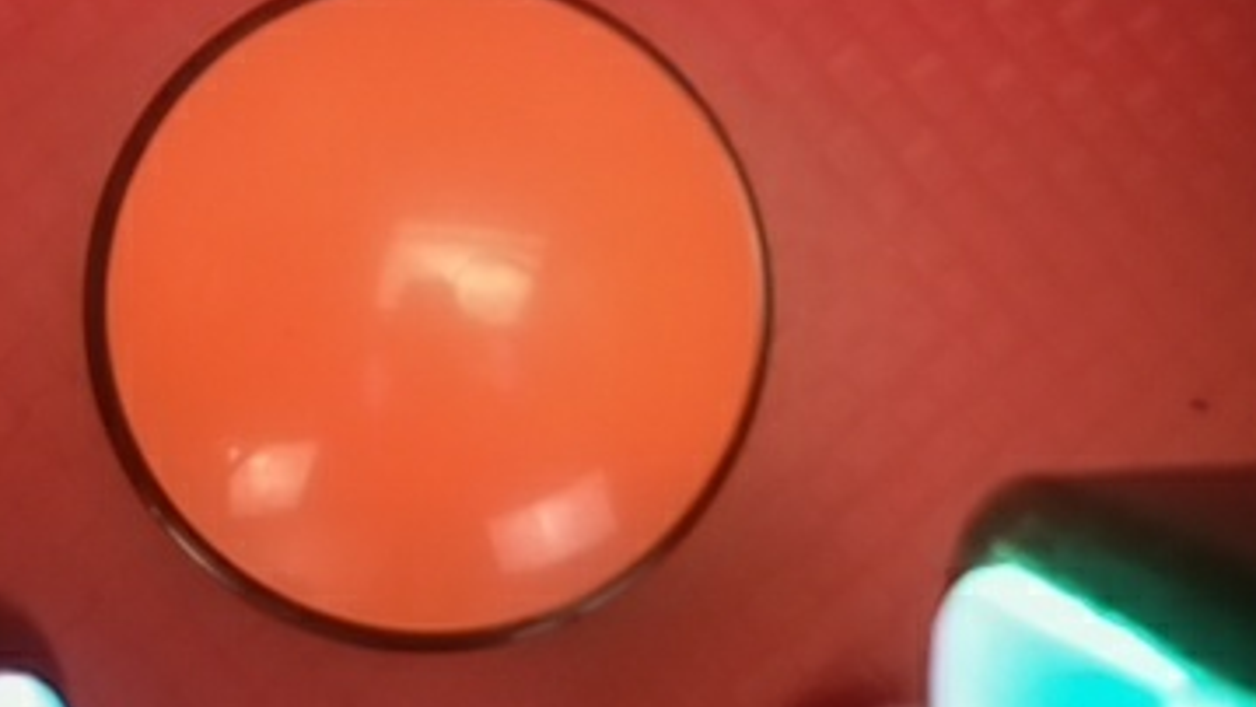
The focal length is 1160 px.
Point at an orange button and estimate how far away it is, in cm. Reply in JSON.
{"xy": [428, 302], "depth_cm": 12.3}
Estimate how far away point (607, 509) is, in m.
0.125
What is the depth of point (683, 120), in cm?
12.8
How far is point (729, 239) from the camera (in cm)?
12.8
